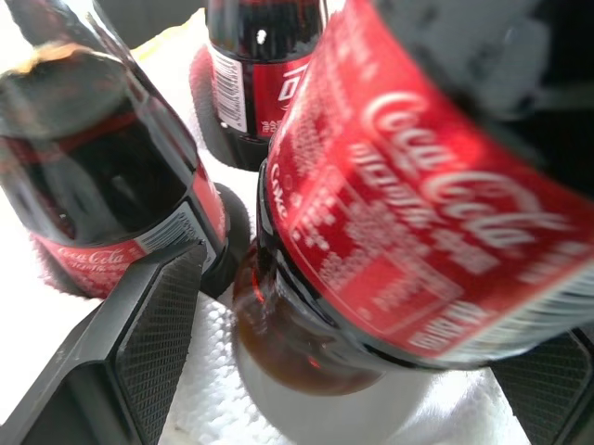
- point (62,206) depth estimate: 7.9 centimeters
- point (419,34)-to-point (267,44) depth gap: 8.1 centimeters
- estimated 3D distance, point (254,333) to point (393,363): 4.4 centimeters
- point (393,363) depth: 6.7 centimeters
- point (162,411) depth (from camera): 7.2 centimeters
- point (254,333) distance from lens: 9.9 centimeters
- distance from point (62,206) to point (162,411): 4.8 centimeters
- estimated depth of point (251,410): 8.9 centimeters
